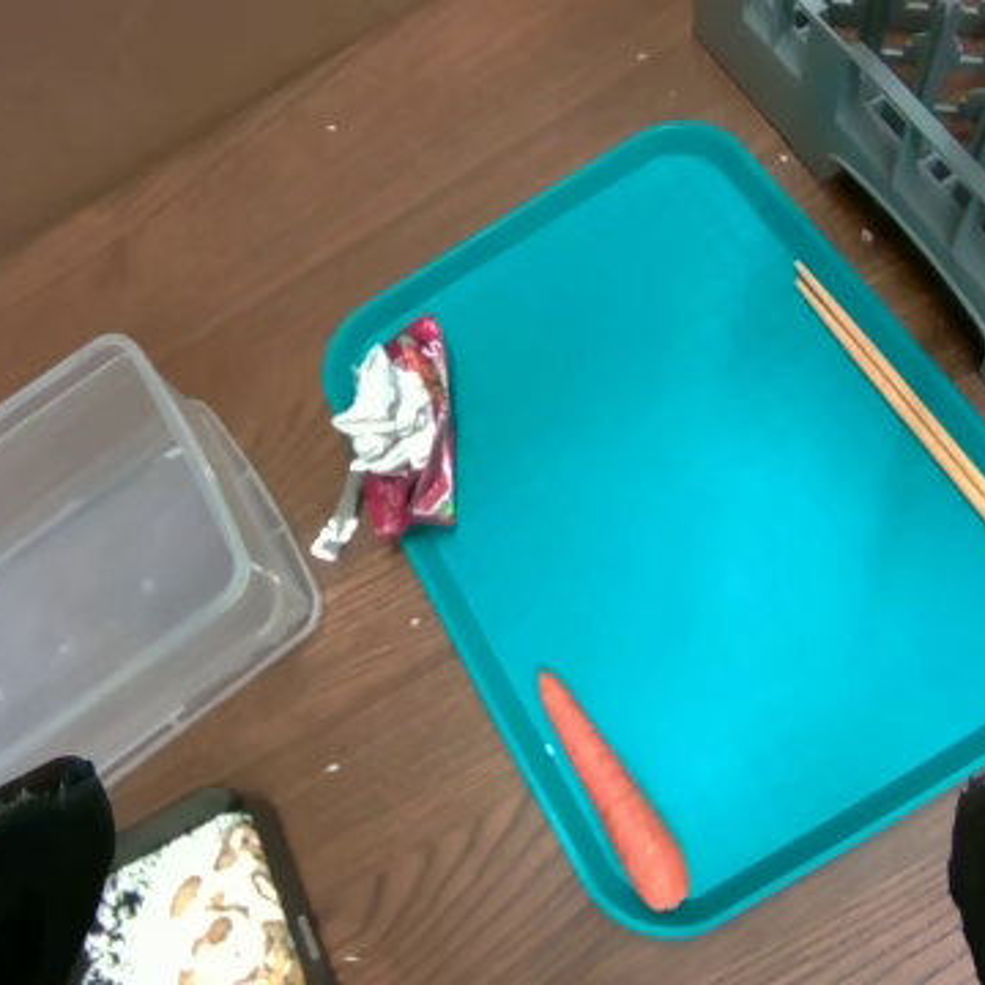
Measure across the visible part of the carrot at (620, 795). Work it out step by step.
Physical span ~ 11.6 cm
Edge pixels: (567, 689), (675, 905)
Apparent span = sqrt((675 - 567)**2 + (905 - 689)**2) = 241 px
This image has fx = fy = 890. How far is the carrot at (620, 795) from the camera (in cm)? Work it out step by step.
Depth = focal length * physical span / apparent span = 890 * 11.6 / 241 = 42.8 cm
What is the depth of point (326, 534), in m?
0.54
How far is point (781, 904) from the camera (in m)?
0.43
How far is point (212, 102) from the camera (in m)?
0.66
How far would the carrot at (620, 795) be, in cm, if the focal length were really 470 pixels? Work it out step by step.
Depth = focal length * physical span / apparent span = 470 * 11.6 / 241 = 22.6 cm
